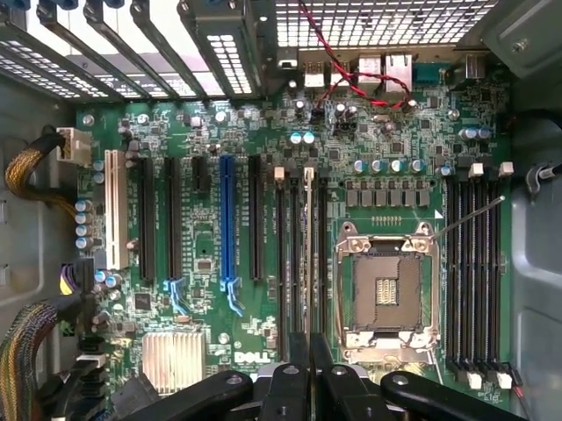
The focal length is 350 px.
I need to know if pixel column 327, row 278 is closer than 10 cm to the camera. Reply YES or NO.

NO

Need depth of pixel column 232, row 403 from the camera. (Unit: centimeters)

8.7

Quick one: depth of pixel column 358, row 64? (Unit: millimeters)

229

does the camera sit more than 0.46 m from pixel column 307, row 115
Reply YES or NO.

NO

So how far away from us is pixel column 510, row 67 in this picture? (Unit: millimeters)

199

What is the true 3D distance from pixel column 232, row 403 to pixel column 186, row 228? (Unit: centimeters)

18.5

